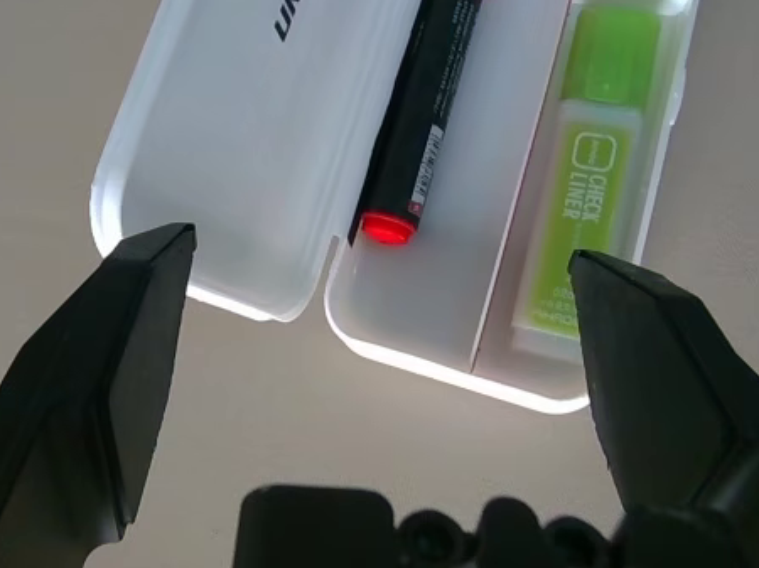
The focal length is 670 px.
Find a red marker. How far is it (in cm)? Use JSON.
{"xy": [429, 80], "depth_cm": 21.7}
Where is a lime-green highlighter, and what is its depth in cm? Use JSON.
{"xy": [586, 159], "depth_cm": 20.2}
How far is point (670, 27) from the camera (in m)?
0.21
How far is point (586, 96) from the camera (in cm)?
20.8
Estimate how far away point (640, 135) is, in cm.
20.2
